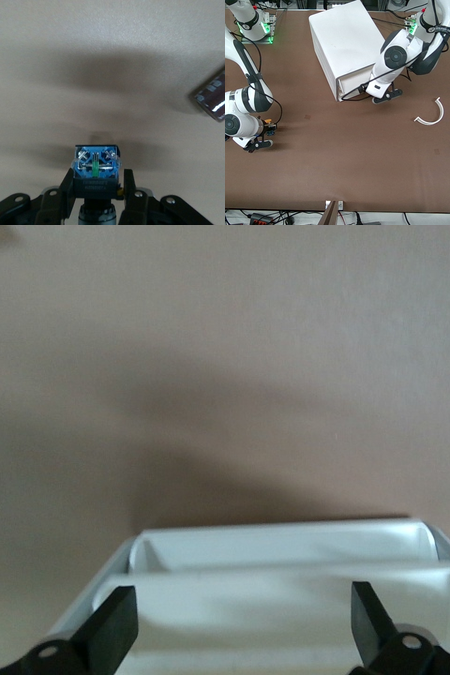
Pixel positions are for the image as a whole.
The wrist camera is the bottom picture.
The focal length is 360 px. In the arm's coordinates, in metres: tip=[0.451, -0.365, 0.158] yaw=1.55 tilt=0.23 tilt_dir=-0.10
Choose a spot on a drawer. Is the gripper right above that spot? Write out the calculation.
Drawer: pixel (286, 585)
Spot straight below the gripper: (260, 466)
Gap right in the image: about 0.020 m
Gap up in the image: about -0.060 m
Image right, in the arm's axes = (cos(yaw), sin(yaw)) = (cos(1.55), sin(1.55)) = (0.021, 1.000)
Image up, in the arm's axes = (-sin(yaw), cos(yaw)) = (-1.000, 0.021)
Move = gap right * image right + gap up * image up = 0.020 * (0.021, 1.000) + (-0.060) * (-1.000, 0.021) = (0.060, 0.019) m
Goal = tip + move = (0.451, -0.365) + (0.060, 0.019) = (0.511, -0.346) m
Distance to move = sqrt(0.060^2 + 0.019^2) = 0.063 m
Lined up (within 0.02 m)? 0.063 >= 0.02, so no
